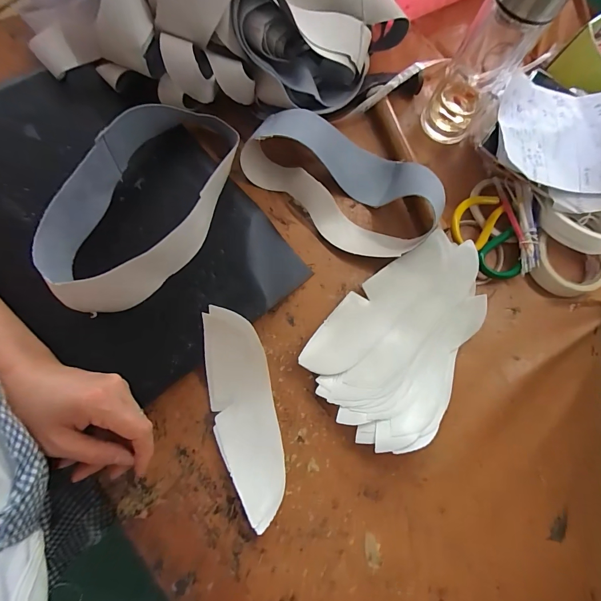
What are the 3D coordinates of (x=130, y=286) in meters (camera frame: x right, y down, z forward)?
(-0.172, -0.014, 0.359)

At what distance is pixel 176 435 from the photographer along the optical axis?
35.6 cm

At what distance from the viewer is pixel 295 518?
13.81 inches

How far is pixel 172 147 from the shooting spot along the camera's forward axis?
42.5 centimetres

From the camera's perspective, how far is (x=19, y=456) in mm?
250

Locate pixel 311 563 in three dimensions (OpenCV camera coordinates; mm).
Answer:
(10, 253, 342)

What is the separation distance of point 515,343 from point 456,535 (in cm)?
22.2

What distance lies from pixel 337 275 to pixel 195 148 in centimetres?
23.0

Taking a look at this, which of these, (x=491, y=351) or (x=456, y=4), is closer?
(x=491, y=351)

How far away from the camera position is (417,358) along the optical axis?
15.68 inches

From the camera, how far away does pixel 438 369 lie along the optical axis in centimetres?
39.8

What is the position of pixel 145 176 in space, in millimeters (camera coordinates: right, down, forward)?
(-178, -142, 408)

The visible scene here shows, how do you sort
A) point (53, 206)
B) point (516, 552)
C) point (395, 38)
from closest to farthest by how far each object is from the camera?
point (53, 206) → point (516, 552) → point (395, 38)

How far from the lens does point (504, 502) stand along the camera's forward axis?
37.6 centimetres

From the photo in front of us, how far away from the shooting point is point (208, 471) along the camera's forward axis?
35.3 cm

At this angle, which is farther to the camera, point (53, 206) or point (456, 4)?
point (456, 4)

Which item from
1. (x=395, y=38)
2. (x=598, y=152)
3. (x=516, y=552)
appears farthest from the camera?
(x=395, y=38)

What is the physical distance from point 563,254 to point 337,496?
42.0cm

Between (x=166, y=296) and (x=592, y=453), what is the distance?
500mm

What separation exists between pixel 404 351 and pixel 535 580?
10.19 inches

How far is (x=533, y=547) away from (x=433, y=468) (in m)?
0.126

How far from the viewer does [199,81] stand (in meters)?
0.395

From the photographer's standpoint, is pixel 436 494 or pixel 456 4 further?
pixel 456 4
